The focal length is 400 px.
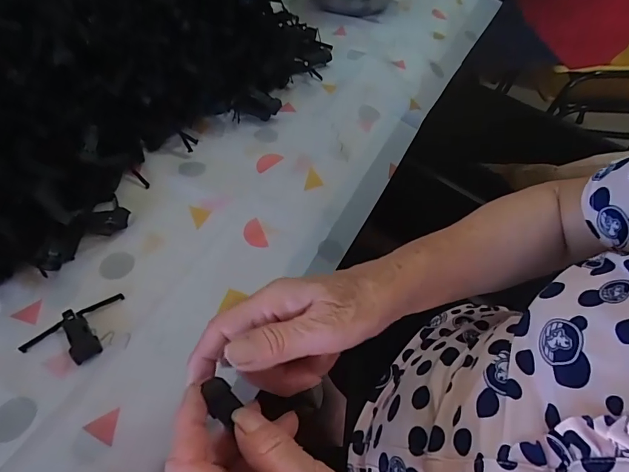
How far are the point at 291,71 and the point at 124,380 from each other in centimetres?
46.5

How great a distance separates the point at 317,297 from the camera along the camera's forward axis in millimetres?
247

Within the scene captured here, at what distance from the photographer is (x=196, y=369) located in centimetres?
24.4

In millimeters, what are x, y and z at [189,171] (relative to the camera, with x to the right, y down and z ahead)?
(-150, -79, 494)

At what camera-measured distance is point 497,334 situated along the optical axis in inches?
12.32

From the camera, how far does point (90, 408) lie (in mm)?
340

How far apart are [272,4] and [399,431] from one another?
2.131 ft

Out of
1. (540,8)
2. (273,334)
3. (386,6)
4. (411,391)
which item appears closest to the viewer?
(273,334)

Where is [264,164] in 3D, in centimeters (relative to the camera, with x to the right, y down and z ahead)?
(-6.1, -9.0, 49.9)

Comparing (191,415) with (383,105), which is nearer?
(191,415)

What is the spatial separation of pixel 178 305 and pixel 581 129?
1126 mm

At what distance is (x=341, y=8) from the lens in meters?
0.70

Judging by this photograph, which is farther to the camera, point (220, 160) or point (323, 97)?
point (323, 97)

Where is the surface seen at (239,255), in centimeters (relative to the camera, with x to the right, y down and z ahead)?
(-7.6, 1.9, 42.1)

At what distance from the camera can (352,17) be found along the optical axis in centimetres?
70.8

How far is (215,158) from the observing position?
50.8 cm

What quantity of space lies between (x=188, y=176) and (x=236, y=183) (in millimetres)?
61

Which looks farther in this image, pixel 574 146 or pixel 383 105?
pixel 574 146

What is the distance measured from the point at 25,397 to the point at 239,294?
181 mm

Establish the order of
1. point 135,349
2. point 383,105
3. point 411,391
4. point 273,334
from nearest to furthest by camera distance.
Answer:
point 273,334
point 411,391
point 135,349
point 383,105

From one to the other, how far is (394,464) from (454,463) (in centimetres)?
5.8

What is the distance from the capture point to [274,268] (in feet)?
1.36

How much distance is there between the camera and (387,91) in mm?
575
